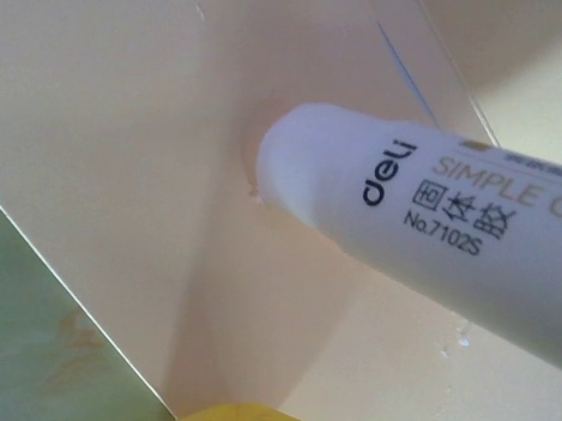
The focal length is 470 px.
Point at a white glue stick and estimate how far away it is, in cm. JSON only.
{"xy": [499, 234], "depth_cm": 5.9}
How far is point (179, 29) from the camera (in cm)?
9.3
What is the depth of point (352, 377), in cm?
10.3
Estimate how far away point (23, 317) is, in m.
0.081
